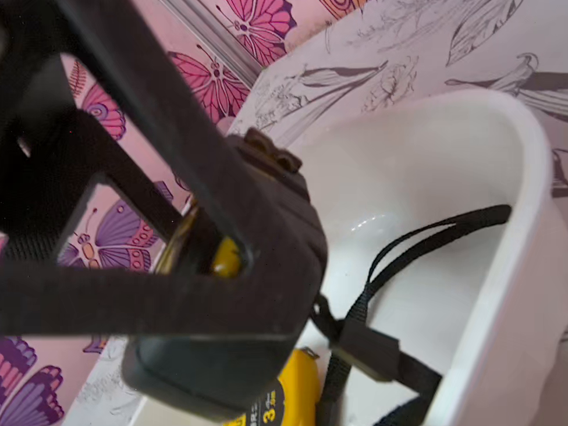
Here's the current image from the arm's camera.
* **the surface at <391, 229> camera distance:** 236 mm
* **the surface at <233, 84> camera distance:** 745 mm
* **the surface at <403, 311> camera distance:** 200 mm
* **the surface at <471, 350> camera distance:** 95 mm
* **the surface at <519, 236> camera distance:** 105 mm
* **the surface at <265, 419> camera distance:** 185 mm
